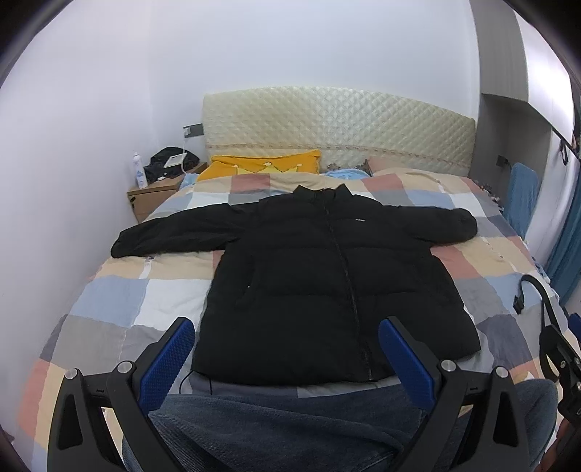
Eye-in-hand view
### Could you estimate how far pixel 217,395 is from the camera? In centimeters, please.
29.5 cm.

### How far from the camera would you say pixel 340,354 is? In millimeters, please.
326 mm.

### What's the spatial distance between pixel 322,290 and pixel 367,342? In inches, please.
5.5 in.

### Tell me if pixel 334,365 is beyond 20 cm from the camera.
Yes.

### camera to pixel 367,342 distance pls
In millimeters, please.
341 mm.

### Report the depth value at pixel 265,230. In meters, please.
0.632 m.

